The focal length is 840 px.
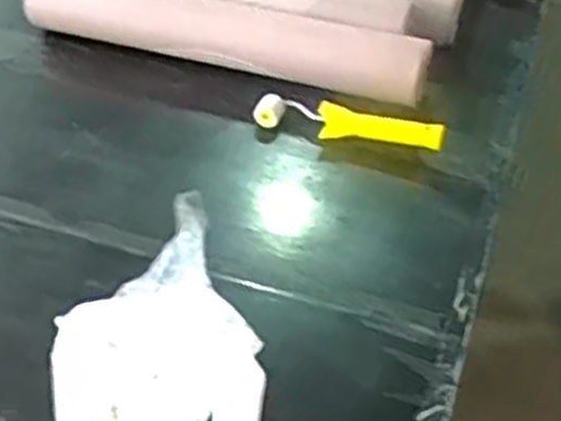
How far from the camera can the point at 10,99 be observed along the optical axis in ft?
3.270

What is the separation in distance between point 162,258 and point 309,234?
216 mm

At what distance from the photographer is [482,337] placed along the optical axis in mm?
2083

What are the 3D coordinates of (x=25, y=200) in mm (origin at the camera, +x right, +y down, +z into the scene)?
(-255, -9, 855)

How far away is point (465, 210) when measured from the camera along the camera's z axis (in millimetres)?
874

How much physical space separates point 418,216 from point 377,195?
54mm

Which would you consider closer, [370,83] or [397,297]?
[397,297]

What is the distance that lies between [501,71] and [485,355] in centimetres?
99.5

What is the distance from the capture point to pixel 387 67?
3.450ft

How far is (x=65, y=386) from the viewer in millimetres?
646

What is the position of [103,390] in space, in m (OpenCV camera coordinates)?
(-0.128, 0.130, 0.613)

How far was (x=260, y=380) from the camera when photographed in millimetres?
586

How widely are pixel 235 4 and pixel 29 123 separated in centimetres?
30.8

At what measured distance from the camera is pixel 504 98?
103.7 cm

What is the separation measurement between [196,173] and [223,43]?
307mm

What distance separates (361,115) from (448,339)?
32.5 cm

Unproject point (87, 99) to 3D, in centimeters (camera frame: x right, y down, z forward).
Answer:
(-22.9, -13.2, 101.7)

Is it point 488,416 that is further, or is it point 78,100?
point 488,416

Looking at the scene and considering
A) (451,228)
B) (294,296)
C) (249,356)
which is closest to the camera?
(249,356)

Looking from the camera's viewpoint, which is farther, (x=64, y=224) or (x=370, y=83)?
(x=370, y=83)

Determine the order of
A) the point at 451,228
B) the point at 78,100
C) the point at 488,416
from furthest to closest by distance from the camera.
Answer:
the point at 488,416 > the point at 78,100 > the point at 451,228

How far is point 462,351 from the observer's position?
2.295 feet

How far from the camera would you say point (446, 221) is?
33.69 inches
